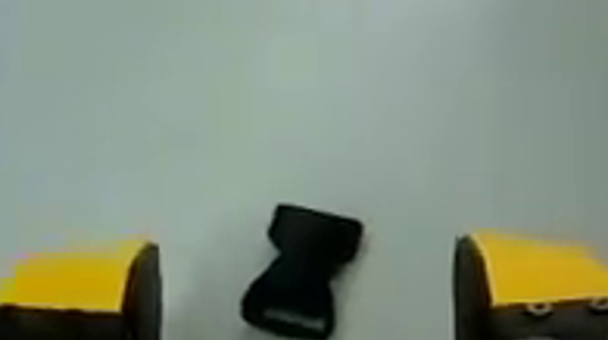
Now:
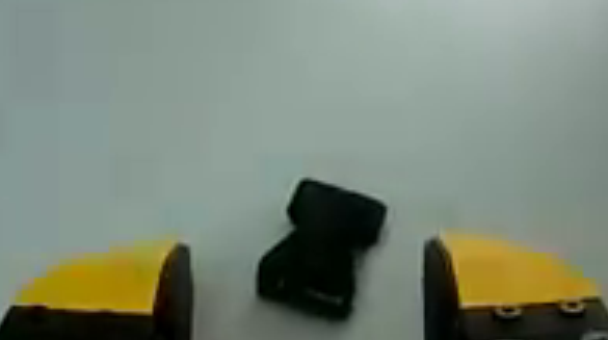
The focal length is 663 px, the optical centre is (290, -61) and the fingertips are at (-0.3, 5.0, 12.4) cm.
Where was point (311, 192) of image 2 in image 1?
[289, 216]
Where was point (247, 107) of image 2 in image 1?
[226, 111]
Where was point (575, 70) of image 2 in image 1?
[567, 23]
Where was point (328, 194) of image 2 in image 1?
[305, 218]
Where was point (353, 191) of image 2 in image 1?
[329, 212]
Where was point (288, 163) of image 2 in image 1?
[274, 179]
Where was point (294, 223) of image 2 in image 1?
[277, 247]
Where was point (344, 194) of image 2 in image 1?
[320, 216]
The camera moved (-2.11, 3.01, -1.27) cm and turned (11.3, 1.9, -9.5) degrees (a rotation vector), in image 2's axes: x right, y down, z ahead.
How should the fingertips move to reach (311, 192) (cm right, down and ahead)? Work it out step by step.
In image 1: (289, 216)
Lens distortion: noticeable, but triangulation still works here
Without the rotation = (289, 216) rotated by (-11.3, -1.9, 9.5) degrees = (203, 379)
Disparity in y = 379 - 192 = 187 px
Pixels from centre = 379 - (-61) = 440 px
Depth = (focal length * move down - pixels from centre * move ahead) / disparity = (663 * 3.01 - 440 * (-1.27)) / 187 = (1995.63 - (-558.8)) / 187 = 2554.43 / 187 = 13.7 cm
Right of the camera ≈ 0.5 cm
Down from the camera ≈ 5.5 cm
From the fingertips = (right, down, depth) - fingertips = (0.5, 5.5, 13.7) - (-0.3, 5.0, 12.4) = (0.8, 0.5, 1.3) cm
Is that point where the fingertips would close? maybe
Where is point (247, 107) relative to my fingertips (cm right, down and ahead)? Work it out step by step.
In image 1: (226, 111)
Lens distortion: small
Without the rotation = (226, 111) rotated by (-11.3, -1.9, 9.5) degrees = (157, 244)
Disparity in y = 244 - 107 = 137 px
Pixels from centre = 244 - (-61) = 305 px
Depth = (focal length * move down - pixels from centre * move ahead) / disparity = (663 * 3.01 - 305 * (-1.27)) / 137 = (1995.63 - (-387.35)) / 137 = 2382.98 / 137 = 17.4 cm
Right of the camera = (x - centre x) * depth / focal length = (247 - 290) * 17.4 / 663 = -1.1 cm
Down from the camera = (y - centre y) * depth / focal length = (107 - (-61)) * 17.4 / 663 = 4.4 cm
From the fingertips = (right, down, depth) - fingertips = (-1.1, 4.4, 17.4) - (-0.3, 5.0, 12.4) = (-0.8, -0.6, 5.0) cm
Is that point where the fingertips would close? no
